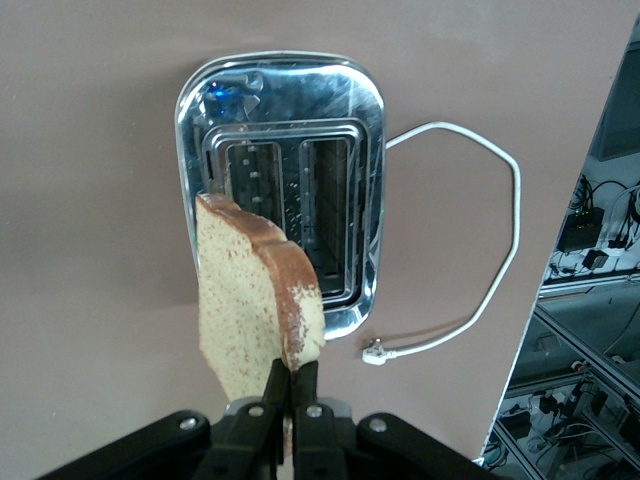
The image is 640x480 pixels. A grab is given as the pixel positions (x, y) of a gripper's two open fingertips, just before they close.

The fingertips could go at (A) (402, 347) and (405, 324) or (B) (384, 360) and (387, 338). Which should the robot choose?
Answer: B

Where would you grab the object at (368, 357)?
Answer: [[366, 368], [392, 337]]

